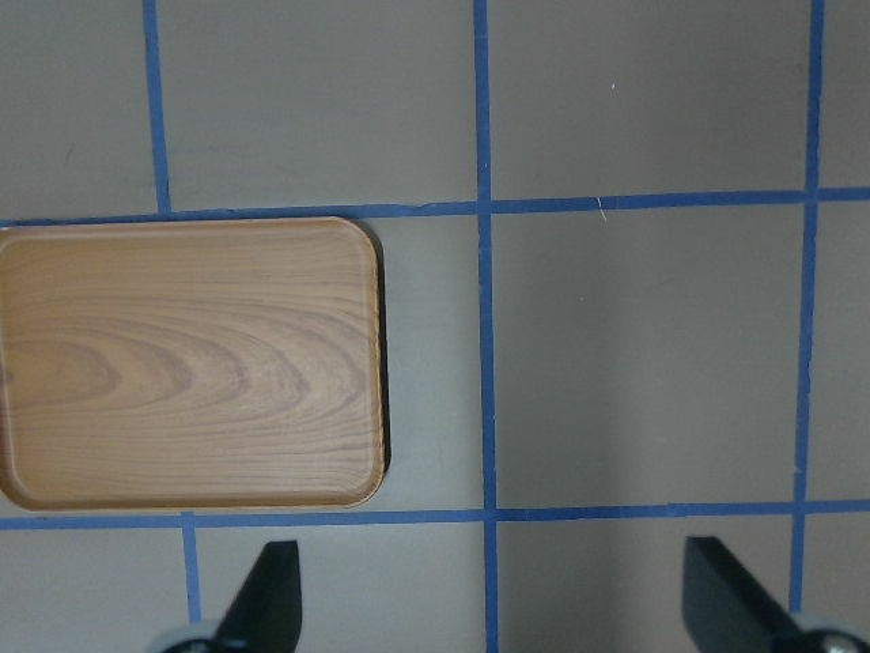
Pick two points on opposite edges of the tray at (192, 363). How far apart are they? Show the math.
Real span ≈ 22.6 cm
Opposite edges: (189, 222), (192, 506)
Span in the image = √((192 - 189)² + (506 - 222)²) = 284 px
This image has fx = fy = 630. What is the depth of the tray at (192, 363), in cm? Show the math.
Depth = focal length × real span / span in the image = 630 × 22.6 / 284 = 50.1 cm
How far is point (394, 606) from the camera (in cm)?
51.2
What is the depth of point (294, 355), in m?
0.49
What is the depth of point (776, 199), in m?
0.47
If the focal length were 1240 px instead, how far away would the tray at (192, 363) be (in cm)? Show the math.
Depth = focal length × real span / span in the image = 1240 × 22.6 / 284 = 98.7 cm
